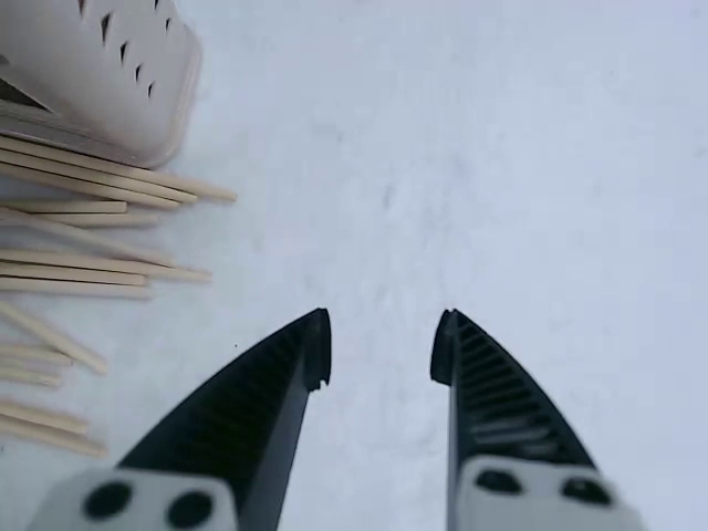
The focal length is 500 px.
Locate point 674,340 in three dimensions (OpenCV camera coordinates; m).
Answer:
(0.173, 0.043, 0.267)

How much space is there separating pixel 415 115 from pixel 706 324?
19.1cm

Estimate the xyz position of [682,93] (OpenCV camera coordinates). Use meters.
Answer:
(0.181, -0.089, 0.272)

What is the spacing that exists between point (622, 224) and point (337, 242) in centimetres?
15.1

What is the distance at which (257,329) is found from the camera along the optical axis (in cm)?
24.3

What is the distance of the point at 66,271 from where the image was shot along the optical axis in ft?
0.760

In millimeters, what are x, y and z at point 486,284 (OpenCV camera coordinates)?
(71, 14, 257)

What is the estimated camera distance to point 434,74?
0.257m

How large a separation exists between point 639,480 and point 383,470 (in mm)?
136

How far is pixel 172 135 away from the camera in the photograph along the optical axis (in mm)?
234

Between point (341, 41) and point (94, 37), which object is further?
point (341, 41)

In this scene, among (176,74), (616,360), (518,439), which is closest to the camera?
(518,439)

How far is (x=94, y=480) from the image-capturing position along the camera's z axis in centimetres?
7.5

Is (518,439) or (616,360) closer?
(518,439)

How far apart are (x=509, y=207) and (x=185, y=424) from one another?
21.0cm

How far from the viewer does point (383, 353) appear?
0.250m

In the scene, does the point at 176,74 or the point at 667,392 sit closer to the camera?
the point at 176,74

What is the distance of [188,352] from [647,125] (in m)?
0.264

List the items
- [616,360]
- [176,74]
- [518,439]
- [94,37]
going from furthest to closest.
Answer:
[616,360] > [176,74] > [94,37] > [518,439]

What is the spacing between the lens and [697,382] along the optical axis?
0.268 meters

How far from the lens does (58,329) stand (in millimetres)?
232

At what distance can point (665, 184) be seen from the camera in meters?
0.269

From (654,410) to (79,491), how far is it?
28.1cm
